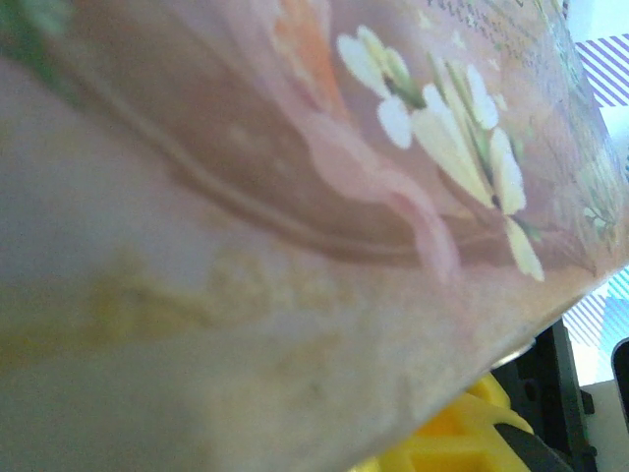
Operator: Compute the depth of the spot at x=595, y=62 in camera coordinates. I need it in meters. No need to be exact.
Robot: 0.51 meters.
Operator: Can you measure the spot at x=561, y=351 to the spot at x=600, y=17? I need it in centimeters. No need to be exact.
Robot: 57 centimeters.
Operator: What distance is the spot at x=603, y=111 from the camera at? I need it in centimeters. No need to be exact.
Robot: 51 centimeters.
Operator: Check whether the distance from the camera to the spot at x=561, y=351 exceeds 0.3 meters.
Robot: No.
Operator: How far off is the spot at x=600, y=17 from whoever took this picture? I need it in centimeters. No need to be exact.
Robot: 50 centimeters.
